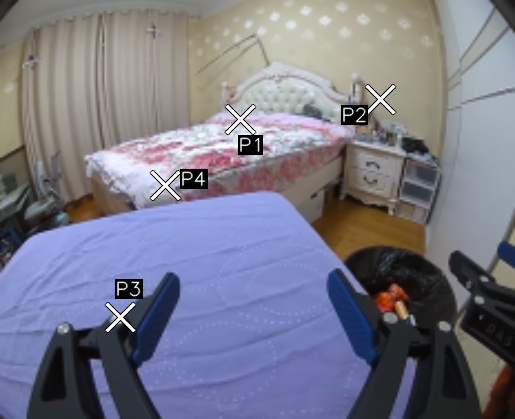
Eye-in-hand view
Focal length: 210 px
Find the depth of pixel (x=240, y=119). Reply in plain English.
Along the camera's viewing axis, pixel (x=240, y=119) is 2184 mm out.
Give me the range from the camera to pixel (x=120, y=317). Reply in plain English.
Pixel (x=120, y=317) sits 64 mm from the camera.
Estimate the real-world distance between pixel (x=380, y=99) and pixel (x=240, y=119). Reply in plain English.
The distance from pixel (x=380, y=99) to pixel (x=240, y=119) is 1495 mm.
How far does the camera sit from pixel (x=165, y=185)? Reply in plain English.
Seen from the camera, pixel (x=165, y=185) lies at a depth of 608 mm.
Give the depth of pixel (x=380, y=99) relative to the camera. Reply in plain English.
From the viewpoint of this photo, pixel (x=380, y=99) is 1630 mm away.
